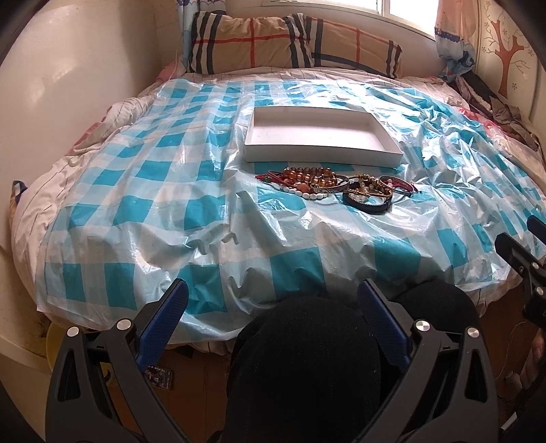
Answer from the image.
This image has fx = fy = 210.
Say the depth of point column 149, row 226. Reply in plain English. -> 0.236 m.
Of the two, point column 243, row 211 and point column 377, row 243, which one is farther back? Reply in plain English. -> Probably point column 243, row 211.
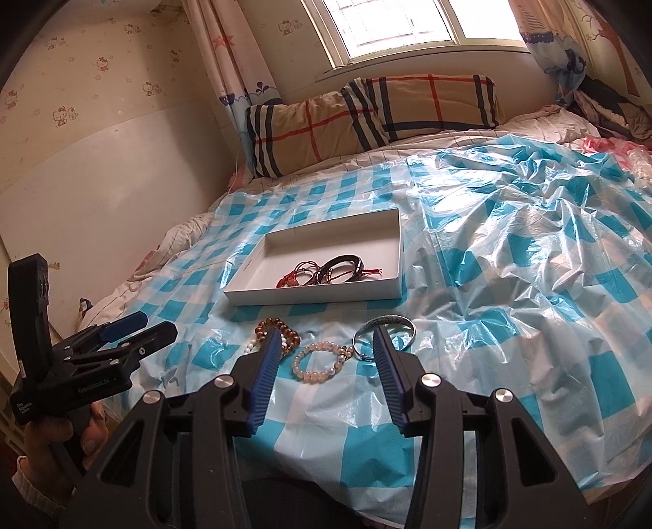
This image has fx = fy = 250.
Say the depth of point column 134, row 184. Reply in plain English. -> 0.774 m.
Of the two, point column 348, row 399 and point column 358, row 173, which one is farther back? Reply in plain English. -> Probably point column 358, row 173.
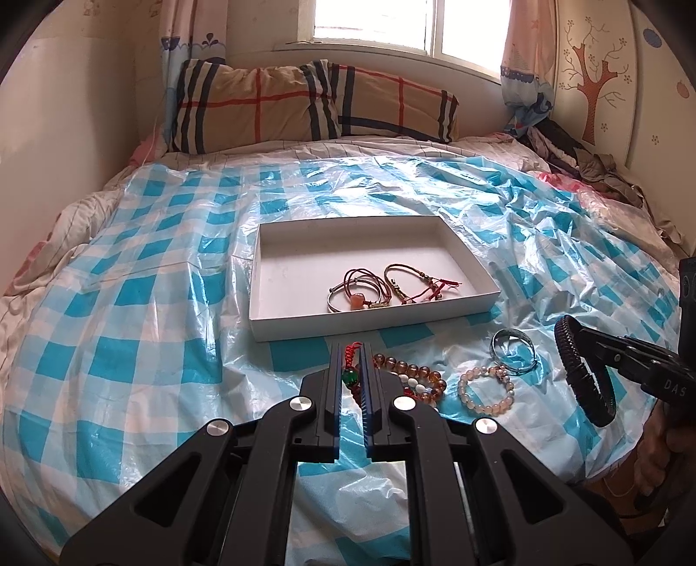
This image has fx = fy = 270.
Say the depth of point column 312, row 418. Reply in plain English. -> 0.076 m.
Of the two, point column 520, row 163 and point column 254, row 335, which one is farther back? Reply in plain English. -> Probably point column 520, row 163.
